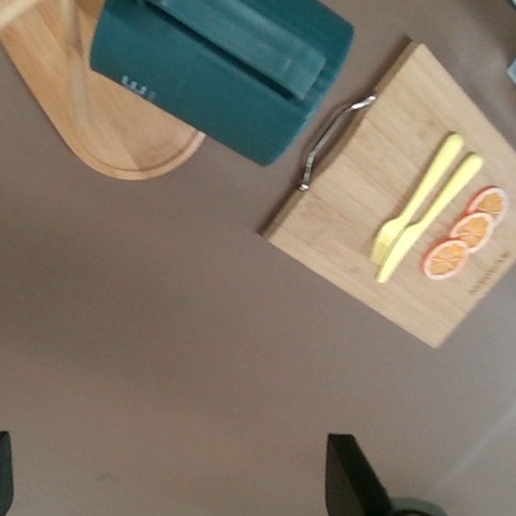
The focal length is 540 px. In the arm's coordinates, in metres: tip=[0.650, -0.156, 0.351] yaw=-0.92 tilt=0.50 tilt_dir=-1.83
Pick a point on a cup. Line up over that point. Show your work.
Cup: pixel (219, 44)
Going straight down, the gripper lands at: (59, 161)
Error right in the image ~ 0.048 m
Error up in the image ~ 0.112 m
Image right, in the arm's axes = (cos(yaw), sin(yaw)) = (cos(-0.92), sin(-0.92)) = (0.606, -0.796)
Image up, in the arm's axes = (-sin(yaw), cos(yaw)) = (0.796, 0.606)
Move = error right * image right + error up * image up = 0.048 * (0.606, -0.796) + 0.112 * (0.796, 0.606) = (0.118, 0.030) m
New position = tip + move = (0.650, -0.156) + (0.118, 0.030) = (0.768, -0.126) m
Length of the move = sqrt(0.118**2 + 0.030**2) = 0.122 m
Lined up already (within 0.02 m)? 0.122 >= 0.02, so no
